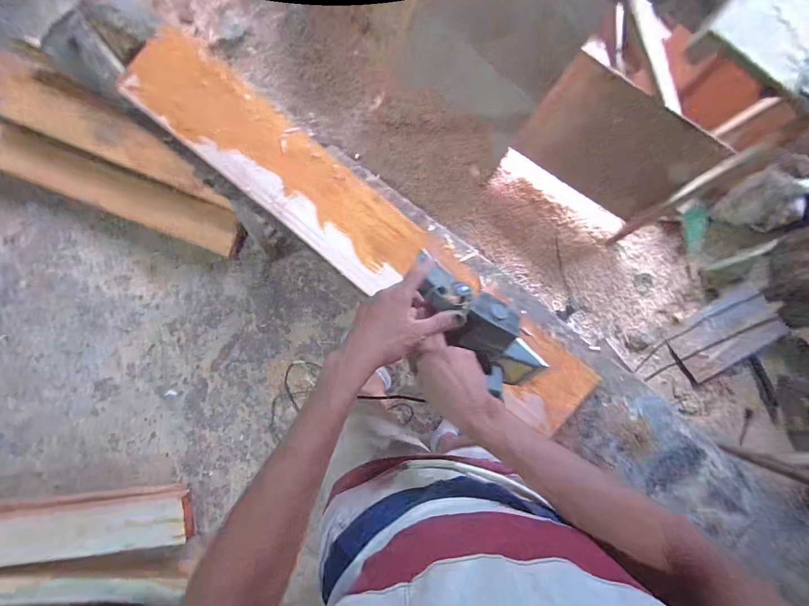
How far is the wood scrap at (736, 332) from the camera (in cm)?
137.4
